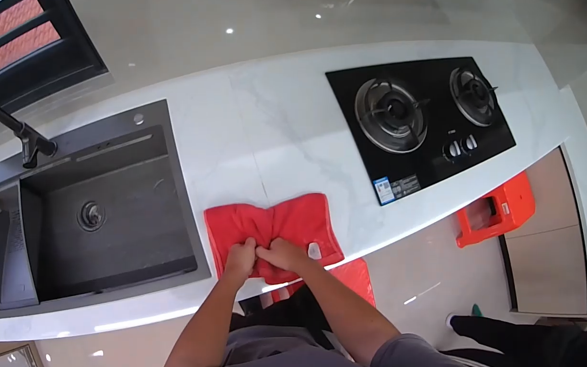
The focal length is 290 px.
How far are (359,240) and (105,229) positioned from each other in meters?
0.787

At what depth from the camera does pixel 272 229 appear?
25.79 inches

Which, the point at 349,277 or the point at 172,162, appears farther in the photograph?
the point at 349,277

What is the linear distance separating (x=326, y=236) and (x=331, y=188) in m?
0.124

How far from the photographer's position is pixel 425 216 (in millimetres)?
770

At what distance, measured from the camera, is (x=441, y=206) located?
0.789m

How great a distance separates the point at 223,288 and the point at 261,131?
398 millimetres

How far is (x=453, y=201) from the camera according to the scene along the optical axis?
801 millimetres

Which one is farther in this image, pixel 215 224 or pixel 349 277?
pixel 349 277

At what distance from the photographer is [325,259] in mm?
658

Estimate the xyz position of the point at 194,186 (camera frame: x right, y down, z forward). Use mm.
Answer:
(-235, 8, 670)

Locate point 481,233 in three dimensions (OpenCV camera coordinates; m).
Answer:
(1.245, 0.334, 1.628)

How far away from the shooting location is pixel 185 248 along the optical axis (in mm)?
831

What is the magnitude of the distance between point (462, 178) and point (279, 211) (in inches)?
22.67

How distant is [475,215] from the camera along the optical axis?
5.541ft

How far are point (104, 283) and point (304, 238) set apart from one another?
2.250ft

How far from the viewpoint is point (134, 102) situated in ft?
2.304

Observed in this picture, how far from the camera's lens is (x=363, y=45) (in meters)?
0.914

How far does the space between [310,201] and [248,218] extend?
0.545 feet

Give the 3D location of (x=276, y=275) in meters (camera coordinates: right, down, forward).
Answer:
(-0.035, 0.202, 0.623)
